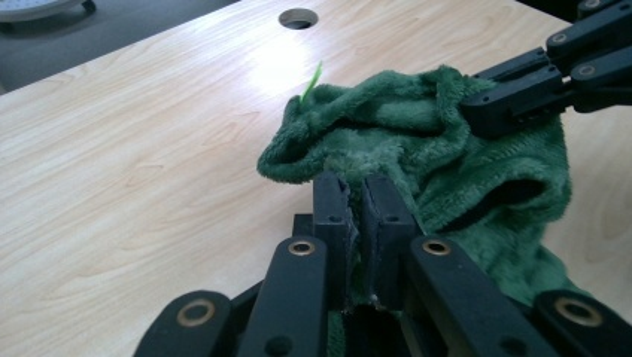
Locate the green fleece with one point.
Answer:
(418, 149)

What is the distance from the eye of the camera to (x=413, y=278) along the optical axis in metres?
0.067

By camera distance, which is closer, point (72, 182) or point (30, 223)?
point (30, 223)

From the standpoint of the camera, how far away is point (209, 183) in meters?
0.265

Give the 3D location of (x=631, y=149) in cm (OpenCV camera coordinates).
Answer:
(27.8, -2.6, 28.4)

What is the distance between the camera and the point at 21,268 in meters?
0.225

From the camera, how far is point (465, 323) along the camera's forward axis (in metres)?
0.050

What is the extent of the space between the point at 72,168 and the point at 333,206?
284mm

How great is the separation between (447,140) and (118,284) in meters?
0.226

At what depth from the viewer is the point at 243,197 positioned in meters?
0.257

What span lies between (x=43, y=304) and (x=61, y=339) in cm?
3.0

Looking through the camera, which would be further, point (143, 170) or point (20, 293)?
point (143, 170)

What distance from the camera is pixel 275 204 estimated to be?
254mm

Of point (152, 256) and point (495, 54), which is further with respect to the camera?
point (495, 54)

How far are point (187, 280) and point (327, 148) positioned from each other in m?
0.149

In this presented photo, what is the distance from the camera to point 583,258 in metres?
0.228

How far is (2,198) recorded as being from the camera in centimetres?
25.7

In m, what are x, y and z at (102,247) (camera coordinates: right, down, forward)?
(-0.156, 0.050, 0.234)
